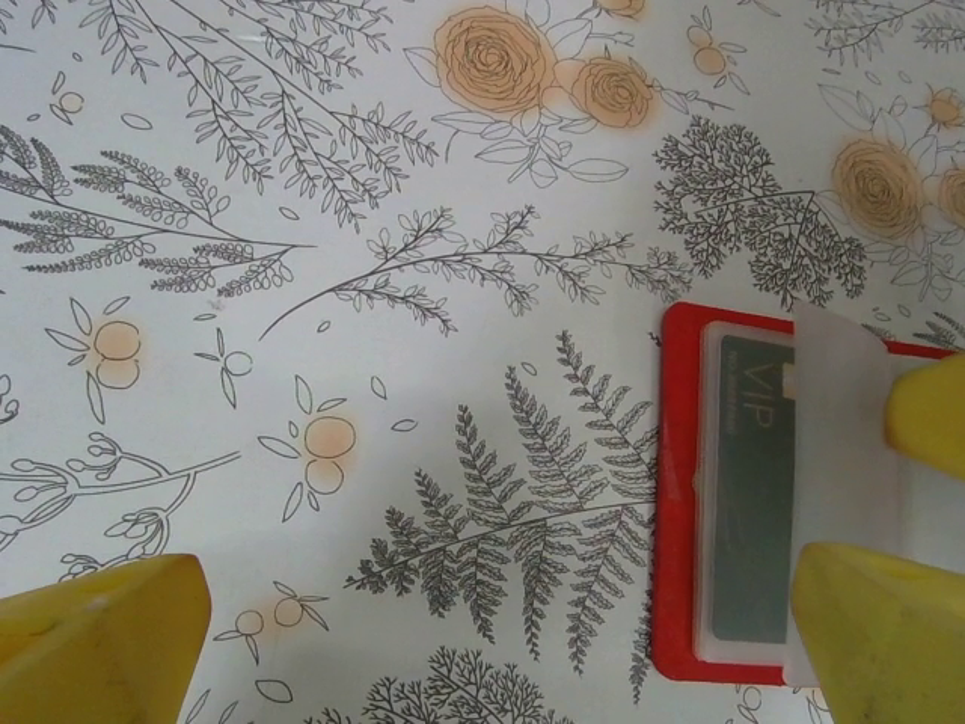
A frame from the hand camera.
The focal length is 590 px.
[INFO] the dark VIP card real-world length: 8.5 cm
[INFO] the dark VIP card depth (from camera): 17.1 cm
